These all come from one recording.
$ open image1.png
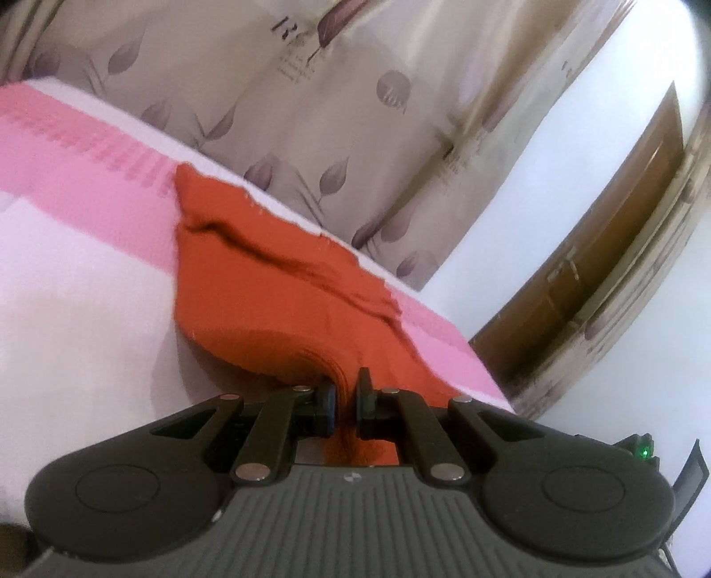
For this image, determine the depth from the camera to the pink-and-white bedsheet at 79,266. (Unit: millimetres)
191 millimeters

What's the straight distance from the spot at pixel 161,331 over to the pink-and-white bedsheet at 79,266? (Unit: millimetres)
88 millimeters

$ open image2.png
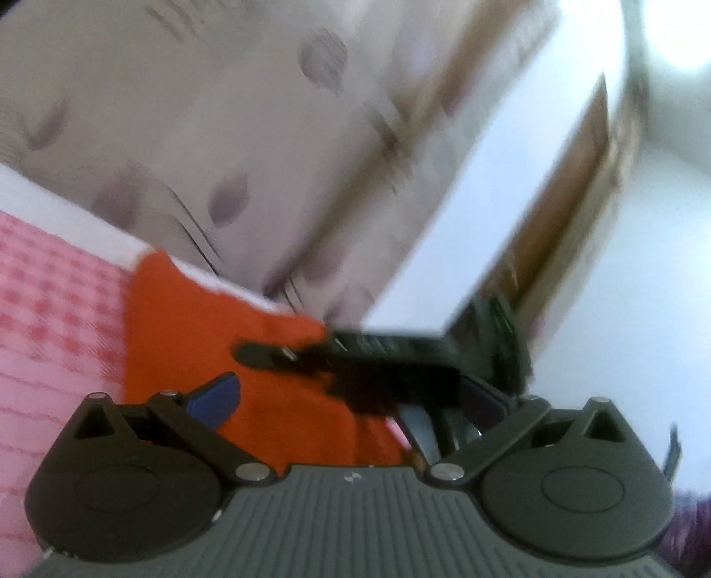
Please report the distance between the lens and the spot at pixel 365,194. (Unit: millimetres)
530 millimeters

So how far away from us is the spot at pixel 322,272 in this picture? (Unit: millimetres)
547 millimeters

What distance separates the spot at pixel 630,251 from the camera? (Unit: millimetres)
1400 millimeters

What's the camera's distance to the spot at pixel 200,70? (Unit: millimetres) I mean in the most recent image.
286 millimeters

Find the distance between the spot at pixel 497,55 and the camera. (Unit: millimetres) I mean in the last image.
484 millimeters

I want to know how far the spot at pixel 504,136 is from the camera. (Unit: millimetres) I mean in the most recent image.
701 millimeters

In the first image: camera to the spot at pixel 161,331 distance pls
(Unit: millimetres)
220 millimeters

